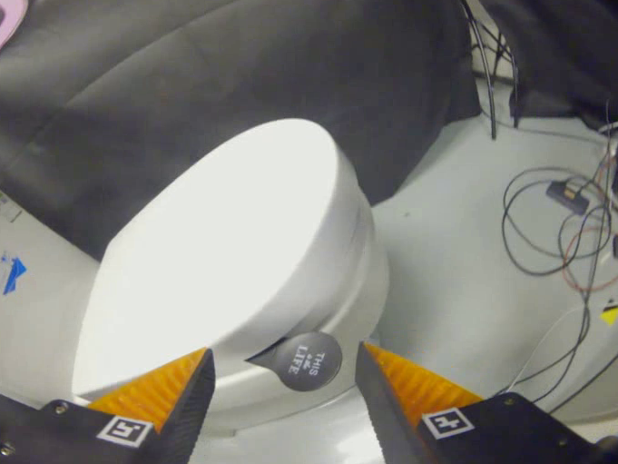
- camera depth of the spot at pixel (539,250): 19.3in
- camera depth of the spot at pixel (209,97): 20.5in
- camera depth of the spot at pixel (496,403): 2.8in
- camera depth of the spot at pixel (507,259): 20.2in
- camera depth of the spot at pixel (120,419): 2.4in
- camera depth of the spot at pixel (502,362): 14.9in
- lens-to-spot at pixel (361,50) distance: 20.5in
